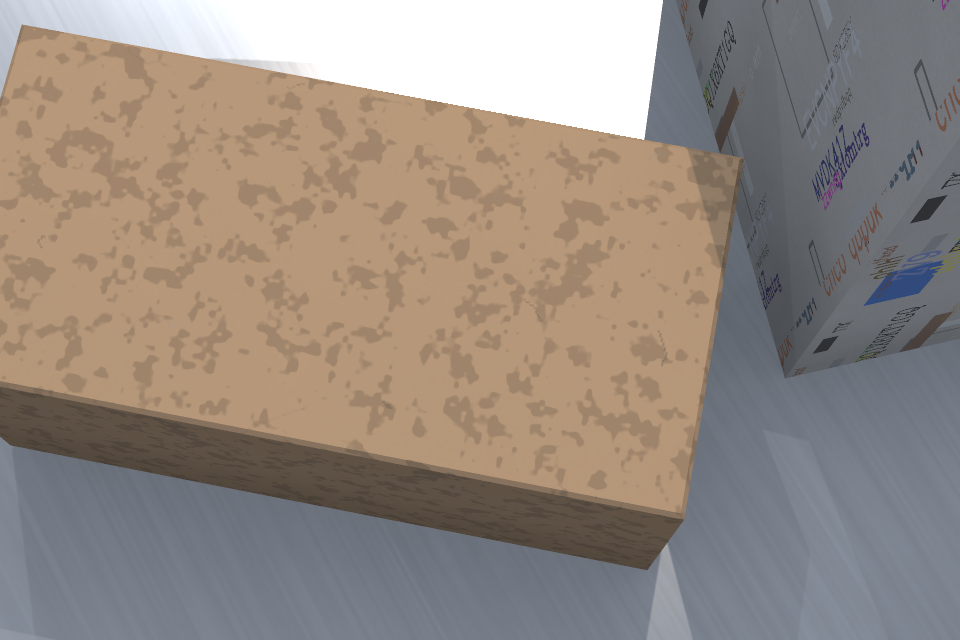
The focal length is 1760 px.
In this image, the depth of the box @ (356, 296) is roughly twelve inches.
The distance of point (254, 59) from point (763, 301) is about five inches.
Of point (763, 301) and point (11, 148), the one with the larger depth is point (763, 301).
